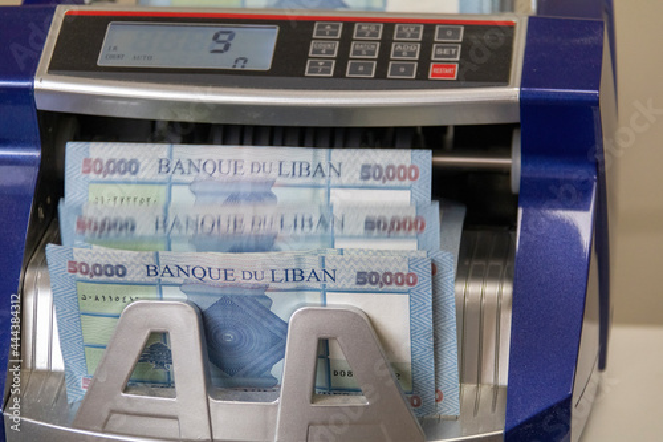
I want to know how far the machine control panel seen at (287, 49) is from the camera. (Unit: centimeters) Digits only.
51.5

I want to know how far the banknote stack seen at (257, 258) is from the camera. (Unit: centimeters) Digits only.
49.8

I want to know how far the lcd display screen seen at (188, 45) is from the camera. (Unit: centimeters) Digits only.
52.1

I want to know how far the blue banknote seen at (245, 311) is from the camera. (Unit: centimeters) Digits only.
50.4

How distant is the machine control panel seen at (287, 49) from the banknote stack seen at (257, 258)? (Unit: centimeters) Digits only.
8.0

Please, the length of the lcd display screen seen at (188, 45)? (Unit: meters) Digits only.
0.065

